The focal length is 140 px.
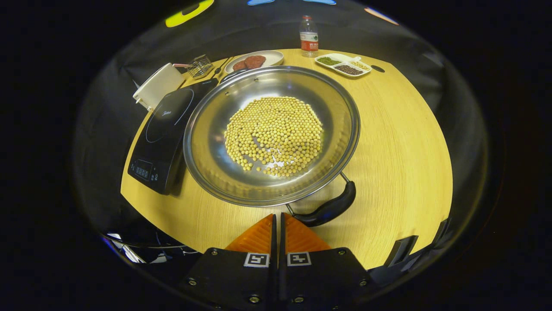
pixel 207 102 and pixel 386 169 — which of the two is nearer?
pixel 386 169

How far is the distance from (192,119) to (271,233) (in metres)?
0.227

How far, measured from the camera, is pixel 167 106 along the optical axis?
28.8cm

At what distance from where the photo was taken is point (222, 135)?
0.769ft

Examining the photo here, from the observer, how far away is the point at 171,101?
296 mm

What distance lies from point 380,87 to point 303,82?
0.246 meters

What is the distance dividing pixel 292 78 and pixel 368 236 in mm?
332

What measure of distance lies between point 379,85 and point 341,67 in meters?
0.126

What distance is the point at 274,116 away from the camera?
0.234 m

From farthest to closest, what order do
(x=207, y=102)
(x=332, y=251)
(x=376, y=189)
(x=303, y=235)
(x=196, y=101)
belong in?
1. (x=196, y=101)
2. (x=207, y=102)
3. (x=376, y=189)
4. (x=303, y=235)
5. (x=332, y=251)

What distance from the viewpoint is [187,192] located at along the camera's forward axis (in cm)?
23.7

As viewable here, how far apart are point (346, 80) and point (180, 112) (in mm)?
436

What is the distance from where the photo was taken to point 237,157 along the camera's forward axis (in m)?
0.216

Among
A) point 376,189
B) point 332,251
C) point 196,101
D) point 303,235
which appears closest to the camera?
point 332,251

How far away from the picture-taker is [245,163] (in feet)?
0.692

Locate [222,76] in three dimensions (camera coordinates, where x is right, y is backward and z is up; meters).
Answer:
(-0.195, -0.391, 0.338)

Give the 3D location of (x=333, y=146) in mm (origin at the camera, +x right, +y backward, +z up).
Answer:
(78, -177, 19)

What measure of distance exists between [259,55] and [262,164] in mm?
501

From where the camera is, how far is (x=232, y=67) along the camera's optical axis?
38.0 centimetres

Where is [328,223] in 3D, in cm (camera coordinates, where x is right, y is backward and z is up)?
(7.7, -17.1, -10.7)

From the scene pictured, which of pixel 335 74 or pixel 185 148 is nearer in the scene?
pixel 185 148

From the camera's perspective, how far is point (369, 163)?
0.191 metres

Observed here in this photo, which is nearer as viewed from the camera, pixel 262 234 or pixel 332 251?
pixel 332 251
